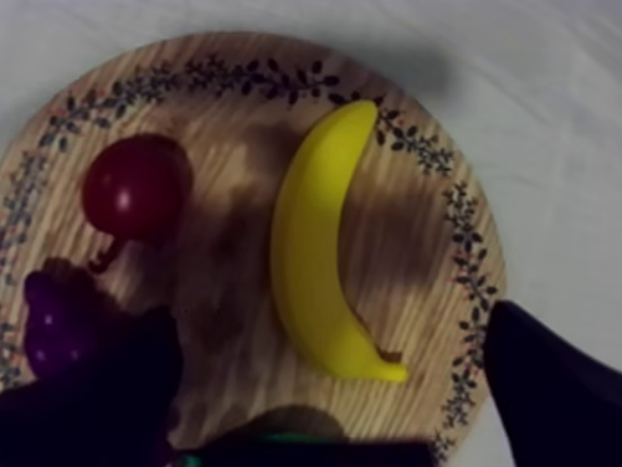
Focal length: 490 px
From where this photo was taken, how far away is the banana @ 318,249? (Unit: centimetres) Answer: Roughly 21.5 centimetres
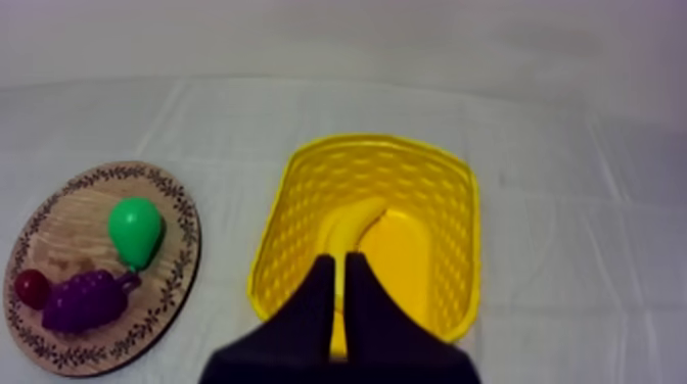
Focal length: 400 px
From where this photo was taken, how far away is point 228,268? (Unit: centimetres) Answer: Roughly 41.1 centimetres
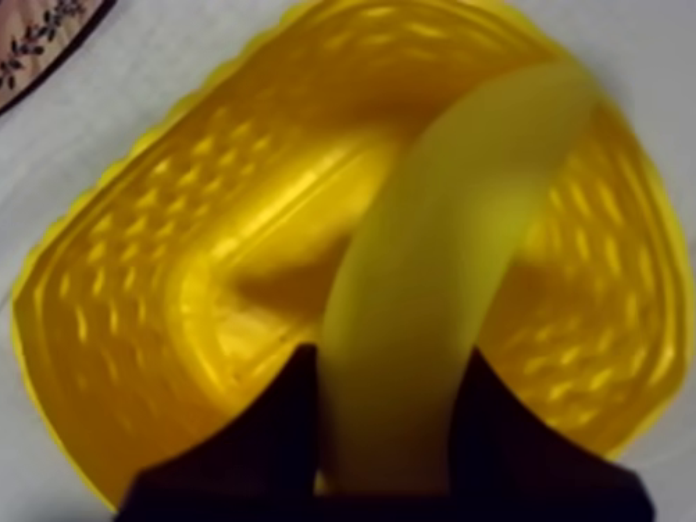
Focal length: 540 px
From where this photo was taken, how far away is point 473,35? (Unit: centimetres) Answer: Roughly 15.7 centimetres
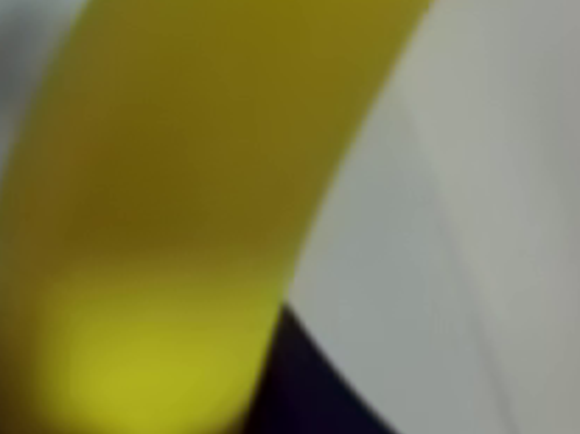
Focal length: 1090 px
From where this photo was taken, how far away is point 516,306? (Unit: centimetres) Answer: Roughly 49.9 centimetres
